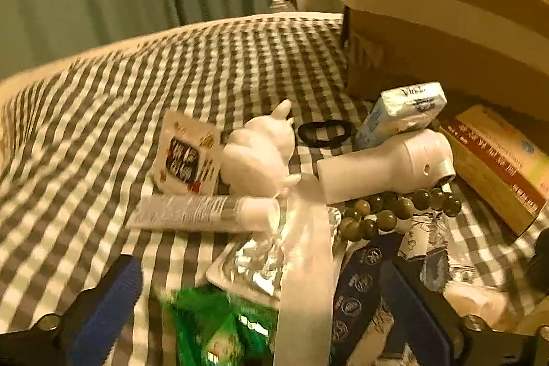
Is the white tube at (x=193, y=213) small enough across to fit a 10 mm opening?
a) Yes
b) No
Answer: b
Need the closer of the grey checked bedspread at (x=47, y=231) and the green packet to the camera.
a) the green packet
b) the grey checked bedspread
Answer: a
